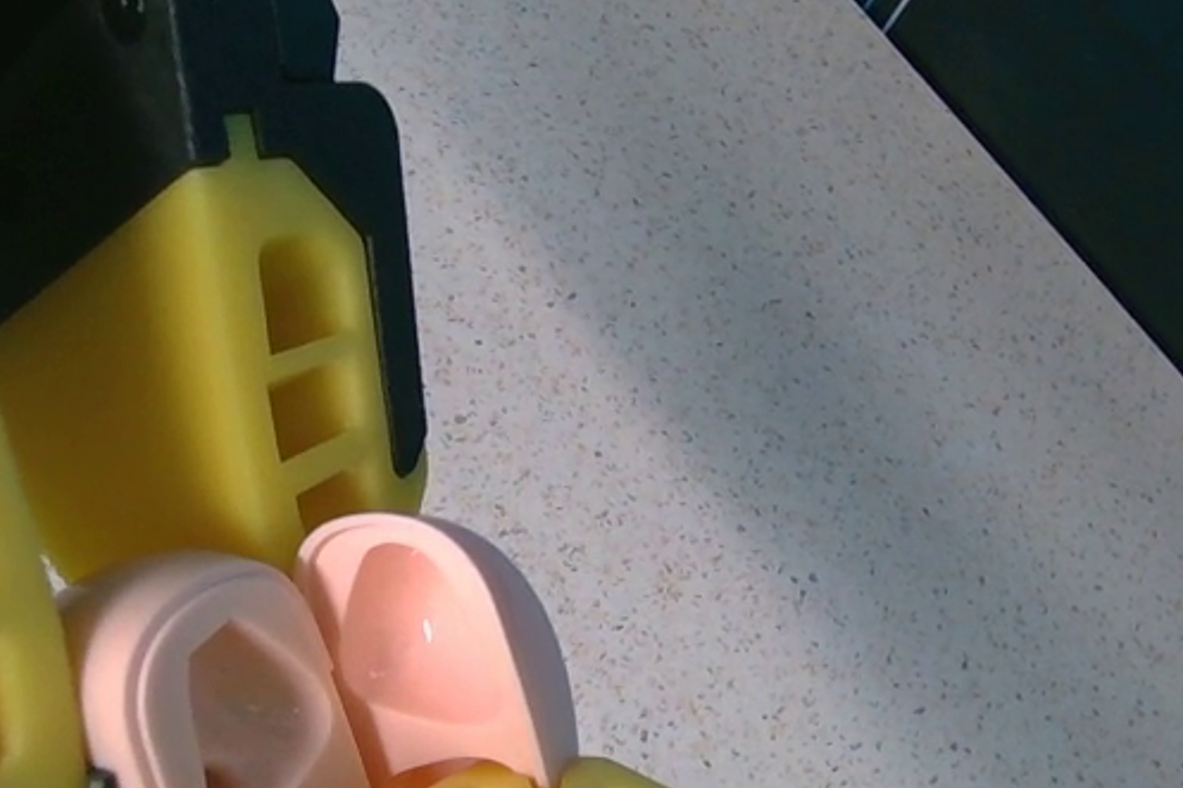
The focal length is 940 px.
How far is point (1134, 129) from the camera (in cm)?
46.0
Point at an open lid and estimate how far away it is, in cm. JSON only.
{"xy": [415, 643], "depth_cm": 8.4}
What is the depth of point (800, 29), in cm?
53.2
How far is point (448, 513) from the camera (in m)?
0.395
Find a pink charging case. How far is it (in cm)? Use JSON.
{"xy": [224, 739], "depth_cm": 7.9}
